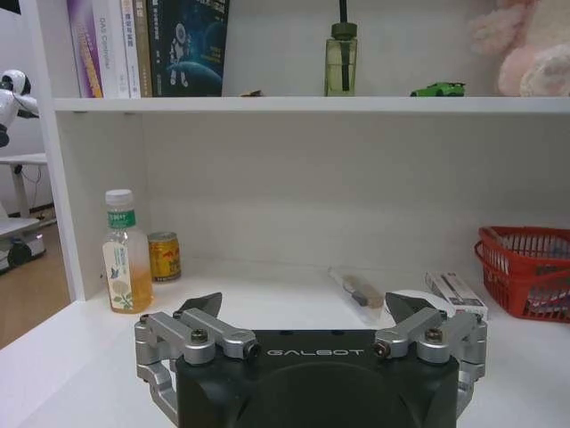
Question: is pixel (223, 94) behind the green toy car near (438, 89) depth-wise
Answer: yep

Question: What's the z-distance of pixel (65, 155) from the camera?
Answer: About 56.3 cm.

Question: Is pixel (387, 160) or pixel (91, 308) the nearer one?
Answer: Pixel (91, 308) is in front.

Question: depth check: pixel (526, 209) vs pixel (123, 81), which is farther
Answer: Pixel (526, 209), I'd say.

